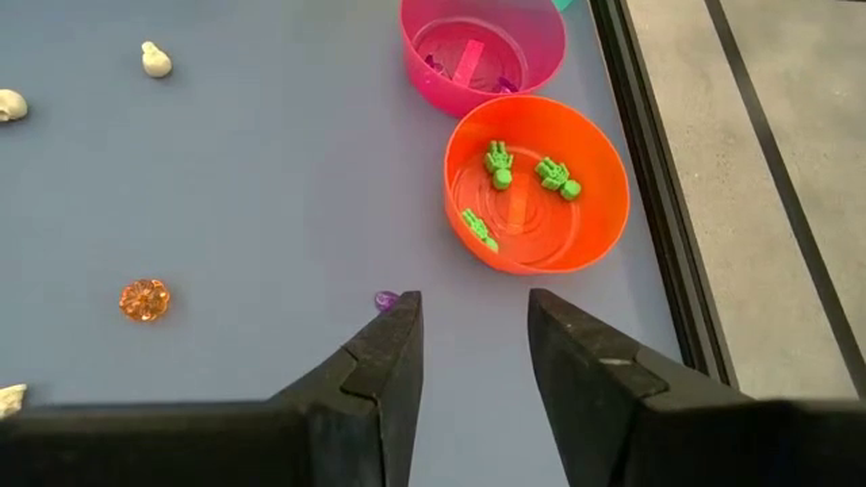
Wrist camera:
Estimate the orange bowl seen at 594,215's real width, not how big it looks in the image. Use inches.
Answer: about 4.5 inches
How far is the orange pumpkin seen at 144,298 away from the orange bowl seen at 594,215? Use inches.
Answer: about 10.9 inches
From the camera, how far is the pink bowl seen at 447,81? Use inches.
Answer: about 11.2 inches
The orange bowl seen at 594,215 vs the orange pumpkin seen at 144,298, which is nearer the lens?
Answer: the orange pumpkin
